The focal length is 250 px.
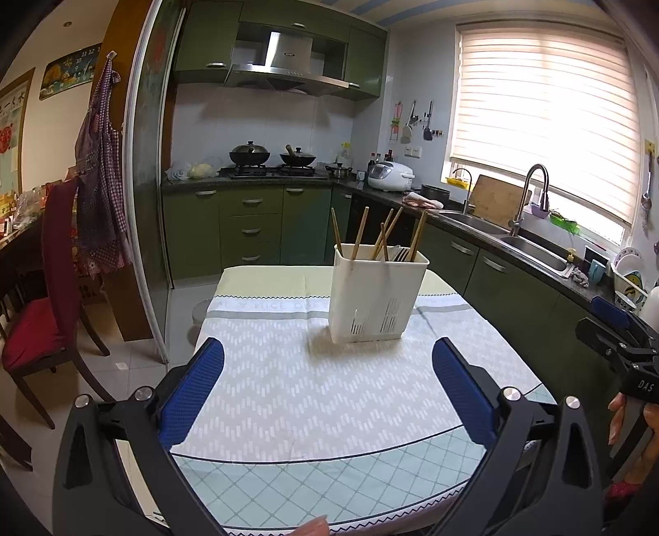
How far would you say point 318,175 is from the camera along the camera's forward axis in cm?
205.9

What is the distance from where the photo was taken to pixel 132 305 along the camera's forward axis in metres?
1.063

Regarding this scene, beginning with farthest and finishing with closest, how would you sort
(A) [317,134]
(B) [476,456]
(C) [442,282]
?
1. (A) [317,134]
2. (C) [442,282]
3. (B) [476,456]

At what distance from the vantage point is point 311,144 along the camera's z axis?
2213mm

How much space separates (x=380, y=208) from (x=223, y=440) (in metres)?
1.427

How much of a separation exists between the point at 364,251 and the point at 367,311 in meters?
0.097

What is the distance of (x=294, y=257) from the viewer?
2.070m

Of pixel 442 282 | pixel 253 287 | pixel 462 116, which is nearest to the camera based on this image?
pixel 253 287

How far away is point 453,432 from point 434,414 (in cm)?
4.1

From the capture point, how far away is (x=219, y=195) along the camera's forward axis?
1.551 m

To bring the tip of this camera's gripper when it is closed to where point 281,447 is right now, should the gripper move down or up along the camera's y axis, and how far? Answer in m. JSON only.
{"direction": "down", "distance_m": 0.171}

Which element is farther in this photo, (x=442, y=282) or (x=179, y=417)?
(x=442, y=282)

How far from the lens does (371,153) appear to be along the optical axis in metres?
2.019

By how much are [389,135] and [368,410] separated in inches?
89.26

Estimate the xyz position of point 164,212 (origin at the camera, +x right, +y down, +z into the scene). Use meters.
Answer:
(-1.093, -0.385, 1.417)

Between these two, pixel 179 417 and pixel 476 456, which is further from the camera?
pixel 476 456

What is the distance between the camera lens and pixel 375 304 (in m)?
0.387

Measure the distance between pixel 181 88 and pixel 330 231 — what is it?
1822mm

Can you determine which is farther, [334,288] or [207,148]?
[207,148]

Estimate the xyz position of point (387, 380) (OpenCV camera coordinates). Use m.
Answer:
(0.090, 0.166, 0.350)

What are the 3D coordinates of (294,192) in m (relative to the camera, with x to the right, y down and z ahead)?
(-0.241, -0.574, 1.797)

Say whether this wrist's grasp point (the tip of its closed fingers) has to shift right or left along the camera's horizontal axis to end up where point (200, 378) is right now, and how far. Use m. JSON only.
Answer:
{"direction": "left", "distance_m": 0.051}

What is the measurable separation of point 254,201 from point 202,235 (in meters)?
0.444

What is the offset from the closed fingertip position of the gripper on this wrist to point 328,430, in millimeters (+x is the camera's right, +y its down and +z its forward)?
(1, 162, 137)

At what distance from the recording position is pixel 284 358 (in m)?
0.372

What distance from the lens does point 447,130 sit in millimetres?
1486

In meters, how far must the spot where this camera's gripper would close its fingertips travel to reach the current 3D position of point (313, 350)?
0.284
